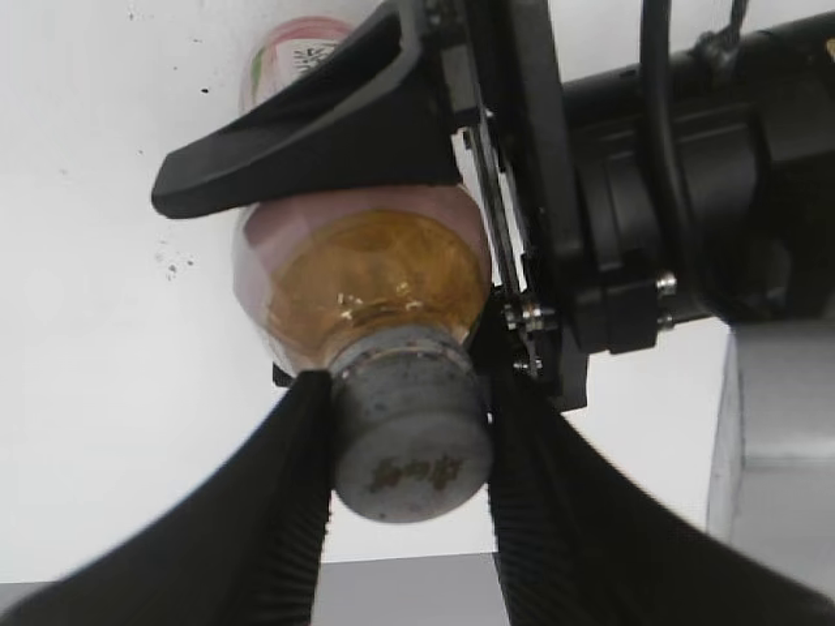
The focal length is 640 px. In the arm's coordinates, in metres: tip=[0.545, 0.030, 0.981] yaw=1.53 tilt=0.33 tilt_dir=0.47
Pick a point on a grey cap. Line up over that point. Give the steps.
Grey cap: at (406, 436)
Spot straight below the gripper: (414, 423)
Gap right in the image ≈ -0.003 m
Gap up in the image ≈ 0.010 m, ignoring height (the point only appears below the landing spot because of the viewpoint)
Image right, in the arm's axes = (cos(yaw), sin(yaw)) = (cos(1.53), sin(1.53)) = (0.041, 0.999)
Image up, in the arm's axes = (-sin(yaw), cos(yaw)) = (-0.999, 0.041)
Move = gap right × image right + gap up × image up = -0.003 × (0.041, 0.999) + 0.010 × (-0.999, 0.041) = (-0.010, -0.003) m
Goal = tip + move = (0.545, 0.030) + (-0.010, -0.003) = (0.535, 0.027) m
Distance to move = √((-0.010)² + (-0.003)²) = 0.010 m
Lined up already (within 0.02 m)? 0.010 < 0.02, so yes
